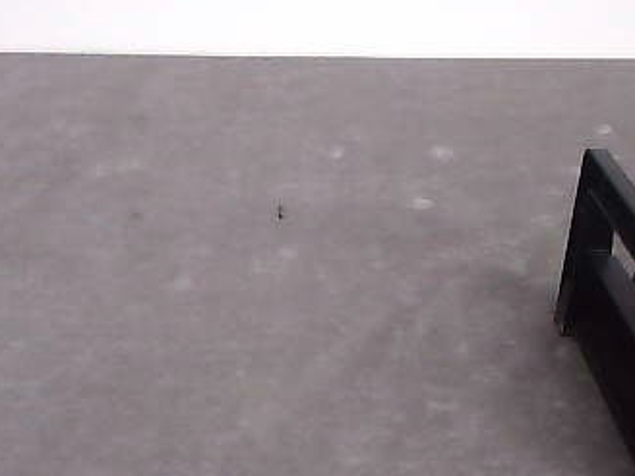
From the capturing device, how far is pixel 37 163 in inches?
21.03

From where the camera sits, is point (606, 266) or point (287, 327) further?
point (287, 327)

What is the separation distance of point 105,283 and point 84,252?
0.04 m

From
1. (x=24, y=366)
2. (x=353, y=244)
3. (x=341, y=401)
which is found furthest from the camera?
(x=353, y=244)

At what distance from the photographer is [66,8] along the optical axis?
0.72m

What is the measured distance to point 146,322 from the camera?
0.38 meters

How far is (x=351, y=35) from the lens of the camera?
0.72 m

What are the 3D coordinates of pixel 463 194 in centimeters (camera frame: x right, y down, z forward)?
(8.1, -2.4, 49.0)

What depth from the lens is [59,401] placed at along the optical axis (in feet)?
1.09

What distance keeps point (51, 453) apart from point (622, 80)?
1.694 ft

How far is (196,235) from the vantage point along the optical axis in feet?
1.48

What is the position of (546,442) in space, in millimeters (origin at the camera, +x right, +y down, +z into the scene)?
(82, 73, 306)

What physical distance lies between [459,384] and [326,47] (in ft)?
1.44

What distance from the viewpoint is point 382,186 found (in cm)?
50.2

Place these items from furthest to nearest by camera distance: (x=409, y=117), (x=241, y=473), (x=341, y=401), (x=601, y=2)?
(x=601, y=2) → (x=409, y=117) → (x=341, y=401) → (x=241, y=473)

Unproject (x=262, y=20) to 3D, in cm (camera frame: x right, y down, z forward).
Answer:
(-4.3, -17.0, 71.4)

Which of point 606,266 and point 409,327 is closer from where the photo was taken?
point 606,266

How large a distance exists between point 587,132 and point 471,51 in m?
0.17

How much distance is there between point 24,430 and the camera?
1.040 feet

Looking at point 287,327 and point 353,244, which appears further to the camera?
point 353,244

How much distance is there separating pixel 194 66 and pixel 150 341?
14.97 inches

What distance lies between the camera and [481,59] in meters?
0.71

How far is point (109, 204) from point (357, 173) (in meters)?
0.14
